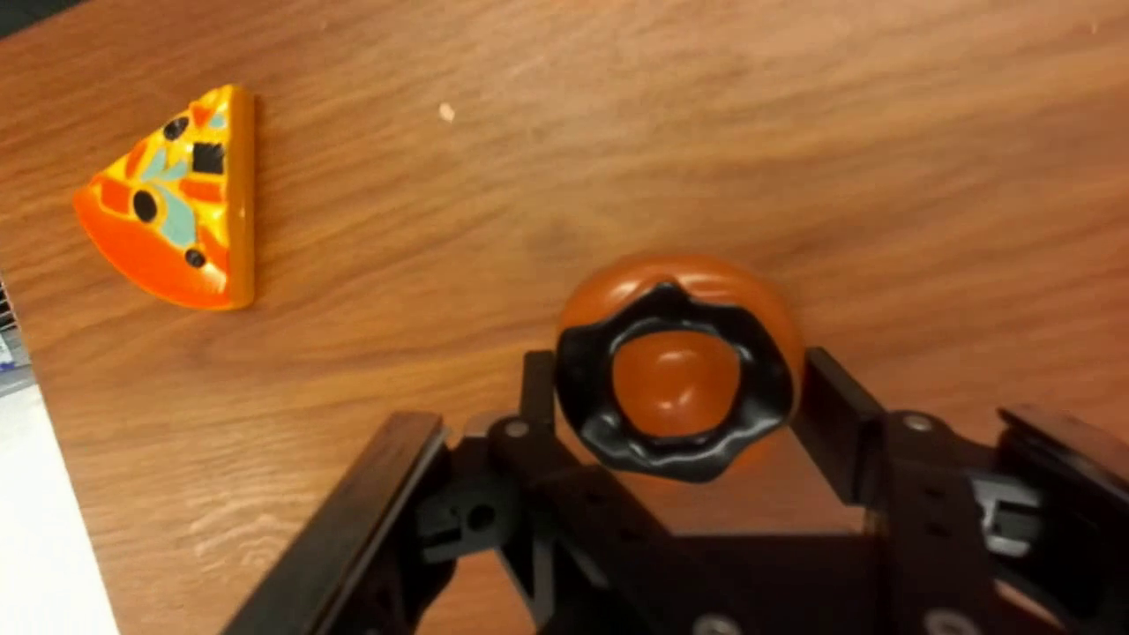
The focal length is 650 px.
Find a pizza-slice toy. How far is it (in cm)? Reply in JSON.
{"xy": [182, 207], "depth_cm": 20.9}
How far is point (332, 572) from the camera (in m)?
0.085
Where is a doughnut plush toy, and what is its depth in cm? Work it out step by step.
Location: (676, 380)
Opposite edges: (556, 351), (802, 382)
Size in pixels = √((802 - 556)² + (382 - 351)²) = 248 px
Actual size ≈ 6.0 cm
Depth = focal length · actual size / size in pixels = 650 · 6.0 / 248 = 15.7 cm
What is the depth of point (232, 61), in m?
0.215
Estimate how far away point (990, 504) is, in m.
0.114
